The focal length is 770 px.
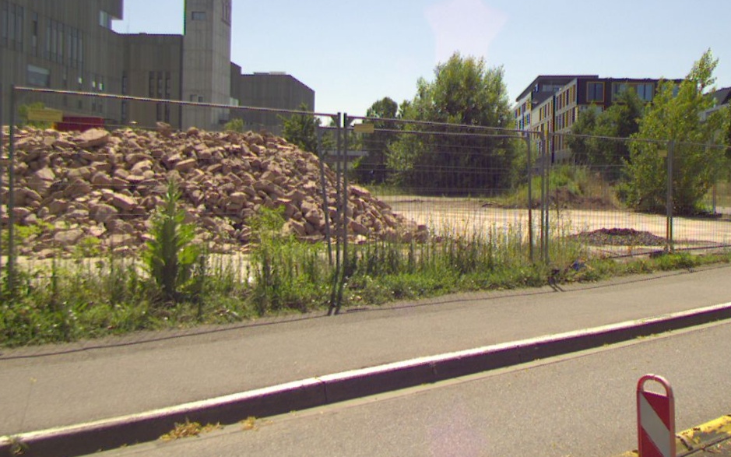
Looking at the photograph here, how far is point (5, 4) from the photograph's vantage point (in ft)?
239

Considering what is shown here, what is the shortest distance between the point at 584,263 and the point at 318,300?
4.55 meters

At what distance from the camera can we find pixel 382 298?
8422 millimetres

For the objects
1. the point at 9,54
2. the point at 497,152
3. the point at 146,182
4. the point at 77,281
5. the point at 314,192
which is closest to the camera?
the point at 77,281

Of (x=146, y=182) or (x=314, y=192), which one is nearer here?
(x=146, y=182)

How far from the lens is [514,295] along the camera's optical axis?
9.10 metres

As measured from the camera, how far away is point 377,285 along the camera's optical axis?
856 centimetres

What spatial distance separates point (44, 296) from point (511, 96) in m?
45.9

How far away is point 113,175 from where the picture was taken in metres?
15.1

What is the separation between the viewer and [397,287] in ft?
28.7

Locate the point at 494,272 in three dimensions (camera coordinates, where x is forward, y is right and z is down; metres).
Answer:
(9.90, 1.67, 0.53)

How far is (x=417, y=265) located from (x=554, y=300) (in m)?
1.69

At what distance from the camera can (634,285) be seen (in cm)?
1030

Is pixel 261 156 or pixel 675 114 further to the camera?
pixel 675 114

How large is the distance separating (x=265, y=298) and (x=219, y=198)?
683 centimetres

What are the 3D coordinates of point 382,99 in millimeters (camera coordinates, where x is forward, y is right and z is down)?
(56618, 1316, -9211)

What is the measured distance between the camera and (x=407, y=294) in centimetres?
867

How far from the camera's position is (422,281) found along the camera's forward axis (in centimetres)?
893

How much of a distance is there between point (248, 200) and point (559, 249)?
5972mm

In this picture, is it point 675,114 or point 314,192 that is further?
point 675,114

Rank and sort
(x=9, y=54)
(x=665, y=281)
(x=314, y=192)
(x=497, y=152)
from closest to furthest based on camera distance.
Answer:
(x=665, y=281)
(x=314, y=192)
(x=497, y=152)
(x=9, y=54)

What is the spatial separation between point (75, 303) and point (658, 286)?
7193mm

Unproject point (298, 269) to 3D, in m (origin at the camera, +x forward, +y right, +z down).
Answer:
(8.64, -0.73, 0.44)
